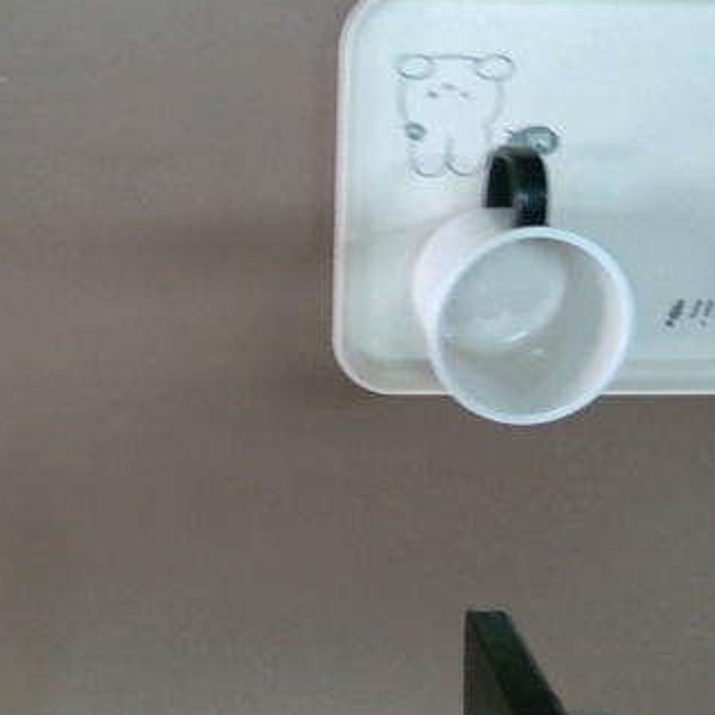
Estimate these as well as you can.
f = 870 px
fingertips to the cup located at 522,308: Right by 151 millimetres / up by 34 millimetres / forward by 324 millimetres.
